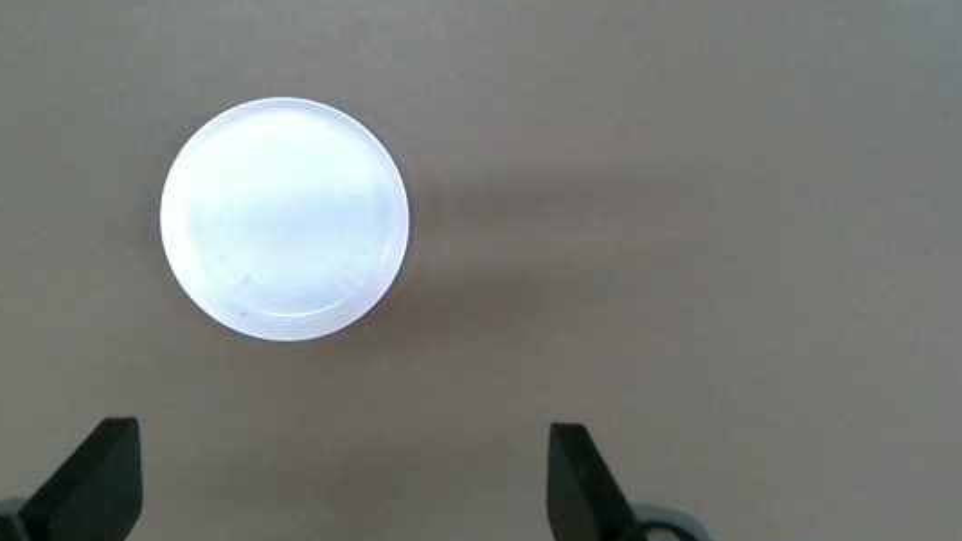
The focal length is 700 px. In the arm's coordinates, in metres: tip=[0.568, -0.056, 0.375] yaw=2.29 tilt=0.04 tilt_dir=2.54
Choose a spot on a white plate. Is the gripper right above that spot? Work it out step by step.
White plate: at (286, 200)
Going straight down, the gripper lands at: (361, 211)
Error right in the image ≈ -0.057 m
Error up in the image ≈ 0.010 m
Image right, in the arm's axes = (cos(yaw), sin(yaw)) = (cos(2.29), sin(2.29)) = (-0.659, 0.752)
Image up, in the arm's axes = (-sin(yaw), cos(yaw)) = (-0.752, -0.659)
Move = error right · image right + error up · image up = -0.057 · (-0.659, 0.752) + 0.010 · (-0.752, -0.659) = (0.030, -0.049) m
Target = tip + move = (0.568, -0.056) + (0.030, -0.049) = (0.598, -0.105) m
Distance to move = √(0.030² + (-0.049)²) = 0.057 m
Lined up (within 0.02 m)? 0.057 ≥ 0.02, so no
